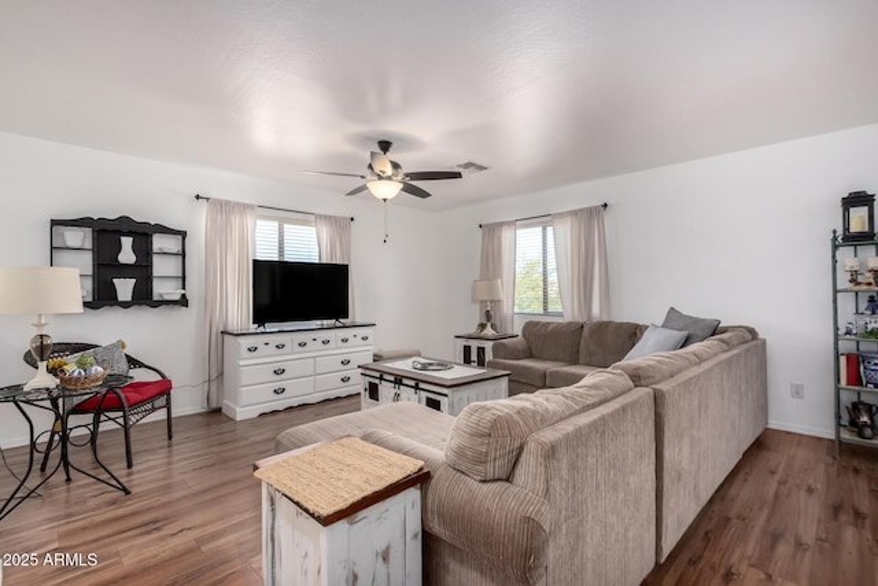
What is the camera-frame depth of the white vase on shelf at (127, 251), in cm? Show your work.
Opposite edges: (126, 236), (126, 264)
Physical span parallel to the image plane: about 25.8 cm
Span in pixels = 264 - 236 = 28 px
Focal length: about 420 px
Distance = focal length * physical span / span in pixels = 420 * 25.8 / 28 = 387.0 cm
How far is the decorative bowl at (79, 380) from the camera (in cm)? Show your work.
Opposite edges: (57, 378), (108, 374)
Physical span parallel to the image plane: about 30.7 cm
Span in pixels = sqrt((108 - 57)^2 + (378 - 374)^2) = 51 px
Distance = focal length * physical span / span in pixels = 420 * 30.7 / 51 = 252.8 cm
